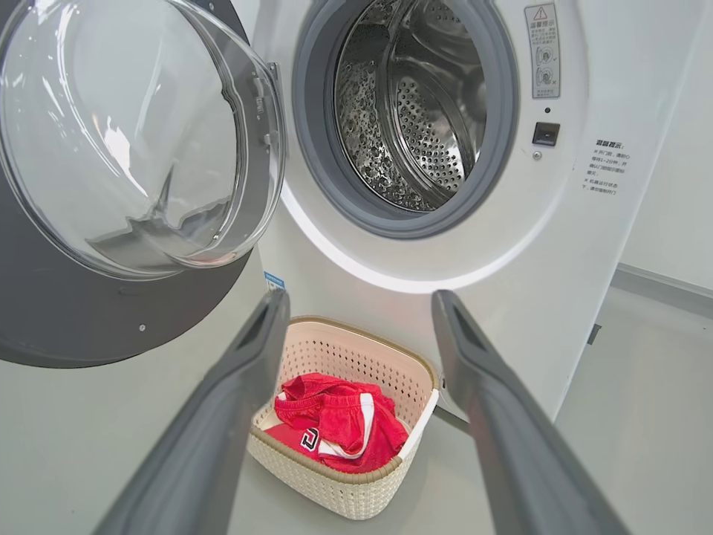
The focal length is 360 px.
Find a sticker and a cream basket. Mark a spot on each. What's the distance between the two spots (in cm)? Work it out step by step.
Sticker: at (608, 162), depth ≈ 30.3 cm
Cream basket: at (327, 348), depth ≈ 59.1 cm
Gap in the image plane ≈ 32.2 cm
Depth gap = 59.1 − 30.3 = 28.8 cm
Distance = √(gap in the image plane² + depth gap²) = √(32.2² + 28.8²) = 43.2 cm
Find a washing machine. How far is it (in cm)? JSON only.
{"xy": [90, 218], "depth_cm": 28.8}
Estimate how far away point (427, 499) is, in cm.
48.5
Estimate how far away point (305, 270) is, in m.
0.631
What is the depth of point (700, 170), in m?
0.687
